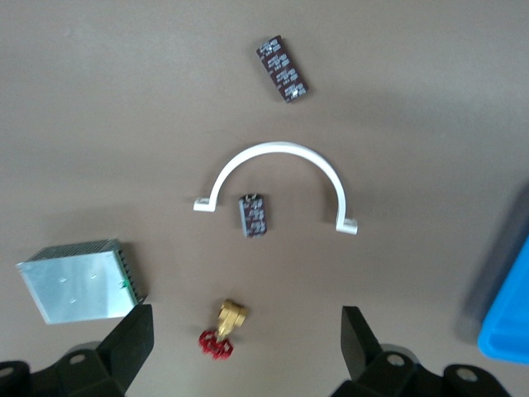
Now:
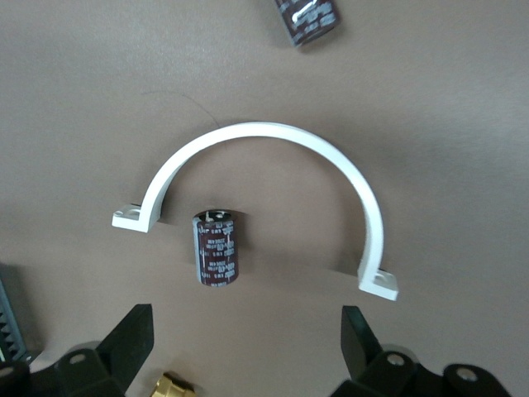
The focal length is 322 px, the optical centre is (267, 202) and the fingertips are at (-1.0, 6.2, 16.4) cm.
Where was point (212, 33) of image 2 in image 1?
[239, 97]
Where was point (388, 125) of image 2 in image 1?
[342, 136]
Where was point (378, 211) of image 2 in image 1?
[341, 186]
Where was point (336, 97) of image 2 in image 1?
[312, 124]
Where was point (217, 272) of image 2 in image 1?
[256, 229]
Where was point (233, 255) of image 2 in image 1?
[263, 219]
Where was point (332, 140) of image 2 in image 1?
[312, 147]
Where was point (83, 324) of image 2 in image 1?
[173, 274]
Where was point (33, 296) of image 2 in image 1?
[141, 260]
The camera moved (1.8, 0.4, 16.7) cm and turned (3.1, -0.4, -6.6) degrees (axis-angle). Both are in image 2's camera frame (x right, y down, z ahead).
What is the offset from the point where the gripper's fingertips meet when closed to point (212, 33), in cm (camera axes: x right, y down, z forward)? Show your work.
Same point in image 1: (239, 97)
Lens distortion: small
With the camera's turn undone = (239, 97) rotated by (-3.1, 0.4, 6.6) degrees = (253, 114)
Disparity in y = 114 − 33 = 81 px
Pixels from centre = 114 − 202 = -88 px
Depth = (focal length × move down − pixels from centre × move ahead) / disparity = (322 × 0.4 − (-88) × 16.7) / 81 = (128.8 − (-1469.6)) / 81 = 1598.4 / 81 = 19.7 cm
Right of the camera = (x − centre x) × depth / focal length = (212 − 267) × 19.7 / 322 = -3.4 cm
Down from the camera = (y − centre y) × depth / focal length = (33 − 202) × 19.7 / 322 = -10.3 cm
From the fingertips = (right, down, depth) − fingertips = (-3.4, -10.3, 19.7) − (-1.0, 6.2, 16.4) = (-2.4, -16.5, 3.3) cm
Between the fingers? no
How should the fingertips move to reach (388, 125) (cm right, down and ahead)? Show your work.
Same point in image 1: (342, 136)
Lens distortion: small
With the camera's turn undone = (342, 136) rotated by (-3.1, 0.4, 6.6) degrees = (350, 163)
Disparity in x = 350 − 388 = -38 px
Pixels from centre = 350 − 267 = 83 px
Depth = (focal length × move right − pixels from centre × move ahead) / disparity = (322 × 1.8 − 83 × 16.7) / (-38) = (579.6 − 1386.1) / (-38) = -806.5 / (-38) = 21.2 cm
Right of the camera = (x − centre x) × depth / focal length = (388 − 267) × 21.2 / 322 = 8.0 cm
Down from the camera = (y − centre y) × depth / focal length = (125 − 202) × 21.2 / 322 = -5.1 cm
From the fingertips = (right, down, depth) − fingertips = (8.0, -5.1, 21.2) − (-1.0, 6.2, 16.4) = (9.0, -11.3, 4.8) cm
Between the fingers? no
